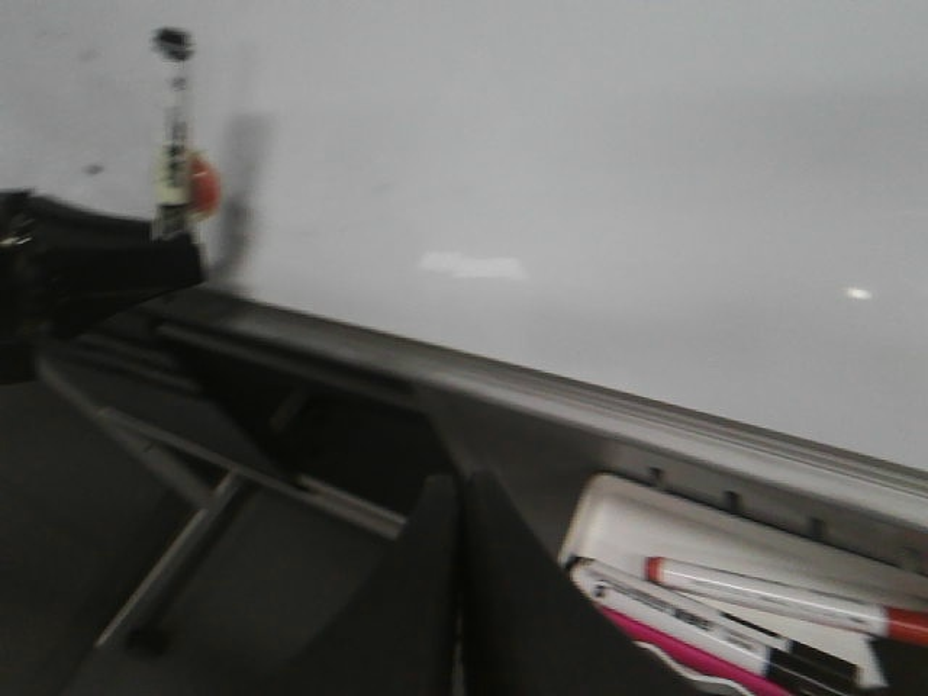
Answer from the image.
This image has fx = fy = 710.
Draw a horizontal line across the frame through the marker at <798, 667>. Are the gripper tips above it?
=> Yes.
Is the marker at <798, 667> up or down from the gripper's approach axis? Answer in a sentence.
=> It's down.
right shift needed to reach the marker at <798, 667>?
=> Yes
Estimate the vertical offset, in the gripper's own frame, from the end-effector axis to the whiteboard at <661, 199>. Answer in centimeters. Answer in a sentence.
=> It's 2.5 cm up in the gripper's frame.
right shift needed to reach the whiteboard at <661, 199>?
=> Yes
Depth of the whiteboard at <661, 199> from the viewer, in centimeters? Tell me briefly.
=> Roughly 26.4 cm from the viewpoint.
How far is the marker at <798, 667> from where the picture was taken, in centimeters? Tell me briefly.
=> Close to 33.4 cm.
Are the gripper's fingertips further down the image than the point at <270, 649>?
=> No.
